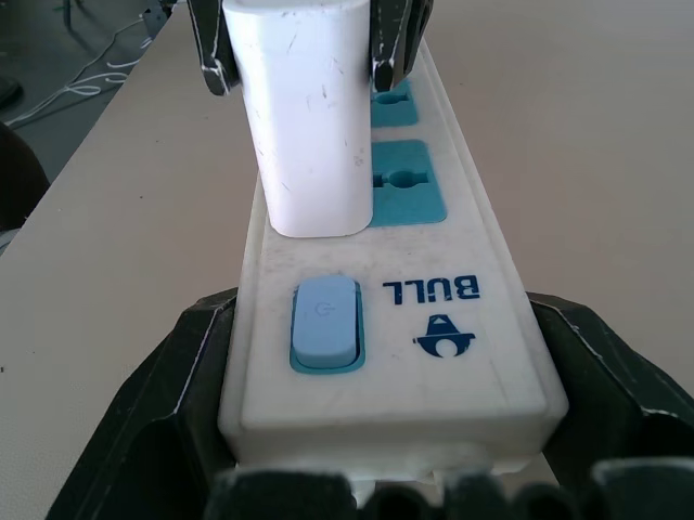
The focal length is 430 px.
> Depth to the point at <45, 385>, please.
Approx. 11.3 centimeters
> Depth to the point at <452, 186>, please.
Approx. 10.1 centimeters
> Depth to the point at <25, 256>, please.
Approx. 14.5 centimeters
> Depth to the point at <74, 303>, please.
Approx. 13.1 centimeters
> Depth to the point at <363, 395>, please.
Approx. 6.9 centimeters
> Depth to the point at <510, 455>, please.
Approx. 7.2 centimeters
